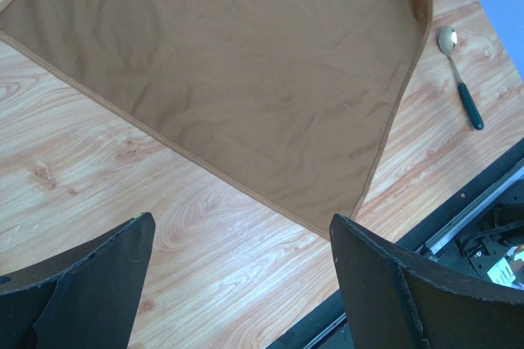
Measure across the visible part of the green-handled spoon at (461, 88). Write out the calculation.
Actual span: about 17.9 cm
Endpoints: (443, 27), (473, 128)
Span in pixels = sqrt((473 - 443)^2 + (128 - 27)^2) = 105 px
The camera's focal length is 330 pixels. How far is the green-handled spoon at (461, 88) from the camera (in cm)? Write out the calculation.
Distance = focal length * actual span / span in pixels = 330 * 17.9 / 105 = 56.3 cm
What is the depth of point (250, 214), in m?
0.39
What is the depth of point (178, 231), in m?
0.36
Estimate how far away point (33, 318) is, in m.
0.06
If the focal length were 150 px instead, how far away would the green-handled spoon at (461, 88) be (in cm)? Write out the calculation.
Distance = focal length * actual span / span in pixels = 150 * 17.9 / 105 = 25.6 cm
